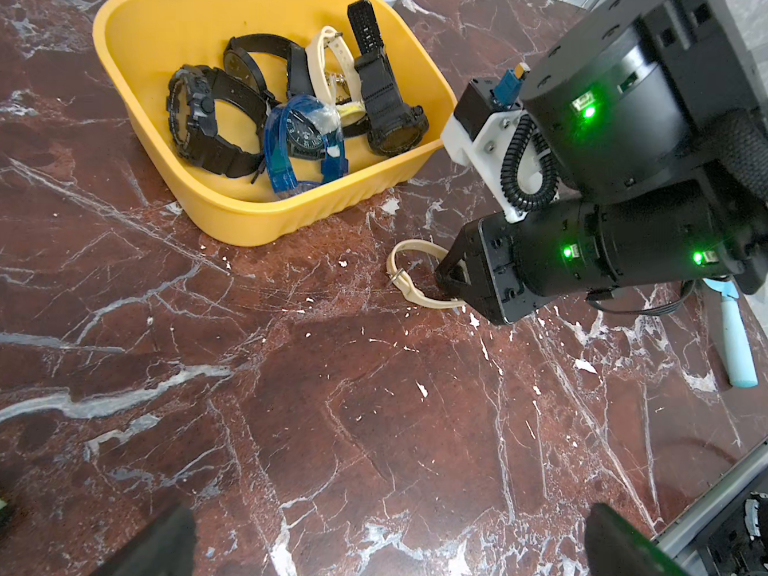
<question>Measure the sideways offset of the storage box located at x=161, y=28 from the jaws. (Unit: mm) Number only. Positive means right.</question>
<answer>-157</answer>
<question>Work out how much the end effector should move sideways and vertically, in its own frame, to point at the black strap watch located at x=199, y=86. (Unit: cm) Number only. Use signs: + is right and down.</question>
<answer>(-12.5, -9.5)</answer>
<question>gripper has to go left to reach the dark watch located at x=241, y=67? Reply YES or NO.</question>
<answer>YES</answer>
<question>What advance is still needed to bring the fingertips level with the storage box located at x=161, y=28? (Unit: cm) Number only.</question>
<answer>24.9</answer>
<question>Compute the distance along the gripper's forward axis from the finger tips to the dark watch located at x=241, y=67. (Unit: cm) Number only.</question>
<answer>27.7</answer>
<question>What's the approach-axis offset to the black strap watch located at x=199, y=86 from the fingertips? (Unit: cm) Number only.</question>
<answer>22.0</answer>
